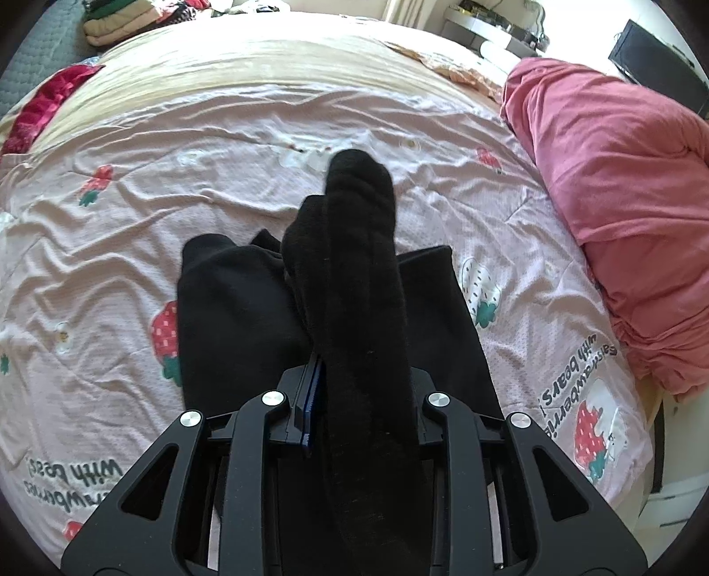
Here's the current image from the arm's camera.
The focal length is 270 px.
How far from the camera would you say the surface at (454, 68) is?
Looks like 0.595 metres.
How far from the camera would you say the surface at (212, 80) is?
Looks like 0.368 metres.
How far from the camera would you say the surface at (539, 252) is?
Looks like 0.315 metres.
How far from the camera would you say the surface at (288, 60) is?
Looks like 0.455 metres.
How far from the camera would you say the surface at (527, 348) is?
Looks like 0.244 metres.
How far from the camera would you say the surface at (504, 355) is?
Looks like 0.236 metres.
